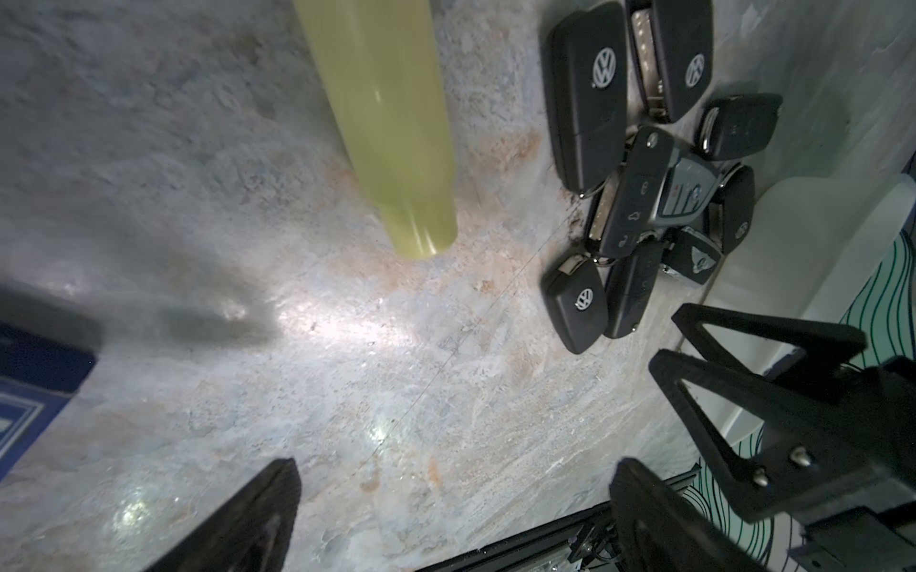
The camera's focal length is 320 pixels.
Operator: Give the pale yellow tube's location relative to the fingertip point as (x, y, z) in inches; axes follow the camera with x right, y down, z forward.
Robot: [-0.7, -4.1, -0.9]
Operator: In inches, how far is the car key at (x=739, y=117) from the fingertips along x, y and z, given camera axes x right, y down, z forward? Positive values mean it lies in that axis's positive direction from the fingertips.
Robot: [6.6, -5.7, 3.5]
